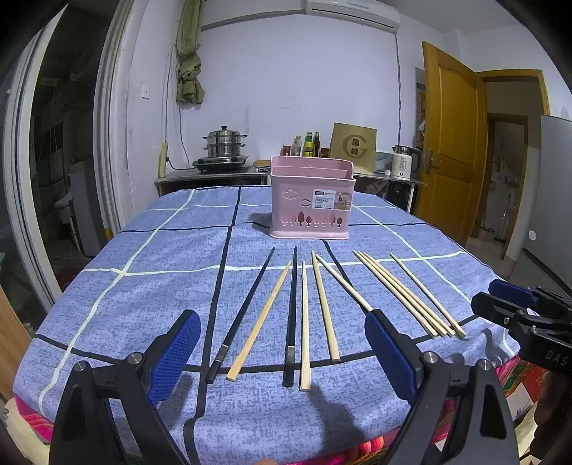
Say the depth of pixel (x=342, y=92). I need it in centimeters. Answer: I'd say 139.6 cm.
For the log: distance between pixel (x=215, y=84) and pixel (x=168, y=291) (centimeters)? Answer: About 182.3 cm apart.
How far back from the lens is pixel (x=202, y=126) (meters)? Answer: Its depth is about 1.499 m.
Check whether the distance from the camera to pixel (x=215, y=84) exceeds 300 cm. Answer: no
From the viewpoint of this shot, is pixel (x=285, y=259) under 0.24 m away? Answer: no
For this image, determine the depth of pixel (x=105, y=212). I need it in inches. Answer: Roughly 38.5 in.
